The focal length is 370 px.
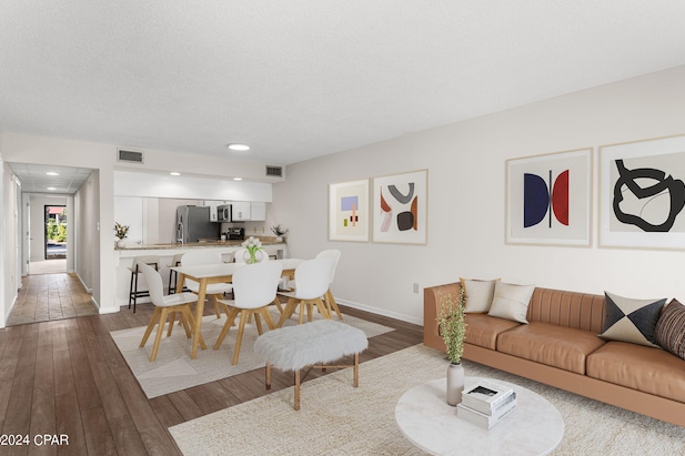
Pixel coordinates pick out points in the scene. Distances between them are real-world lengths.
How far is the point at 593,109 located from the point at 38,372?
5287mm

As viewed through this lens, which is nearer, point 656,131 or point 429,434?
point 429,434

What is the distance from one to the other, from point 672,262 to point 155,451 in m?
3.76

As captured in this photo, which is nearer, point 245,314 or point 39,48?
point 39,48

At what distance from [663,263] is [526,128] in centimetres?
162

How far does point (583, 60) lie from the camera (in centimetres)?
263

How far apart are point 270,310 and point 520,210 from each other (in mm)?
3654

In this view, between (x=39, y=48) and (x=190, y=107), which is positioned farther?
(x=190, y=107)

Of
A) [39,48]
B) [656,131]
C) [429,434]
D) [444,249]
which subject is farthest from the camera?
[444,249]

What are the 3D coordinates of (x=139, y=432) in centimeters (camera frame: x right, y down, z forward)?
(-125, 126, 229)

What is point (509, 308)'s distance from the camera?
10.6 feet

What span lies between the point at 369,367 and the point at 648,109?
10.2ft

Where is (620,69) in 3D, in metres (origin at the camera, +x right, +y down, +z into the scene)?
(2.11, -1.21, 2.78)

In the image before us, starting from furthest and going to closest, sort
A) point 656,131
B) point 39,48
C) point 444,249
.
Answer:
point 444,249
point 656,131
point 39,48

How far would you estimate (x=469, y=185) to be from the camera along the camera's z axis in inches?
161

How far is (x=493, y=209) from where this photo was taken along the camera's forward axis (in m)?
3.86

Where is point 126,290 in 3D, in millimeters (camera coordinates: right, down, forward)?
(-3430, 985, 5865)

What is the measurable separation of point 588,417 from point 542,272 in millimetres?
1392

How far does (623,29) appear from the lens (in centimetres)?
221

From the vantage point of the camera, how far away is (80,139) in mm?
4936

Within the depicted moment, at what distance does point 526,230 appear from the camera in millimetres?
3597

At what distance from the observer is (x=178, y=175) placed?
6412mm

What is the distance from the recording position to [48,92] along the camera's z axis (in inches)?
127
